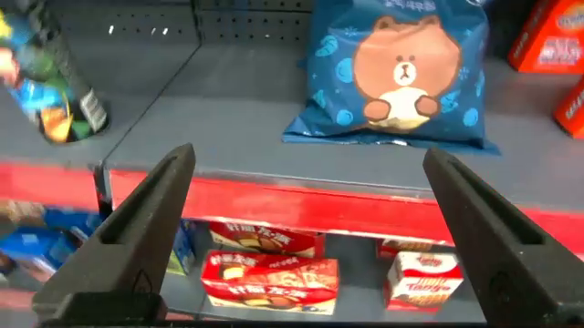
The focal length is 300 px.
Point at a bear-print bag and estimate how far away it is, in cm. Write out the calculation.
Location: (392, 74)
Edges: (306, 66), (484, 77)
Size in pixels = √((484 − 306)² + (77 − 66)²) = 178 px
True size ≈ 15.5 cm
Distance from the camera = focal length × true size / size in pixels = 300 × 15.5 / 178 = 26.1 cm
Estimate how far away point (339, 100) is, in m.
0.27
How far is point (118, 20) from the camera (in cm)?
46.9
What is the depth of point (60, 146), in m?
0.30
